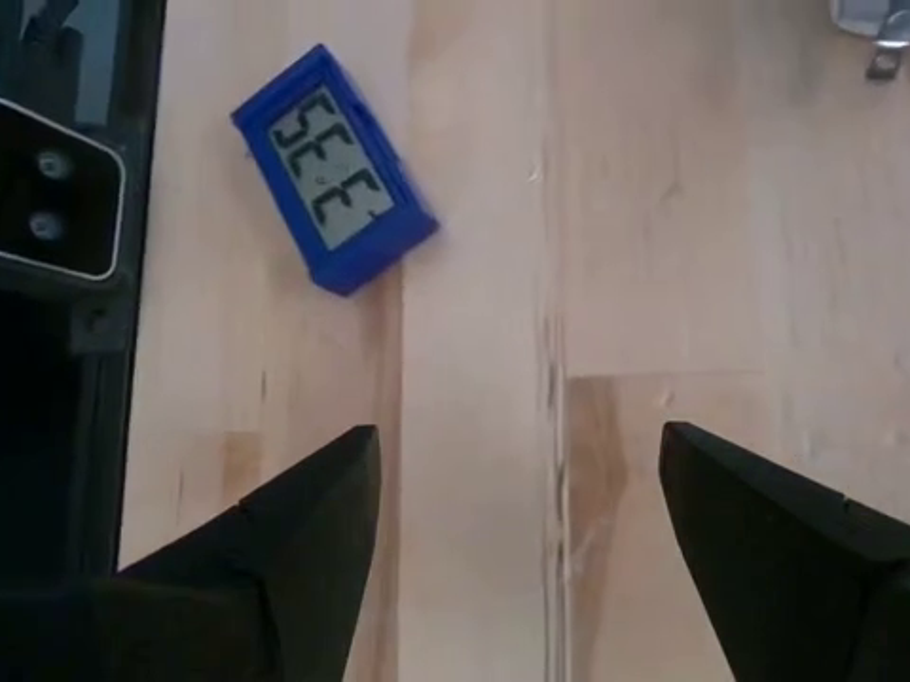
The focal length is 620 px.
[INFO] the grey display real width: 0.021 metres
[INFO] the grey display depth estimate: 0.168 metres
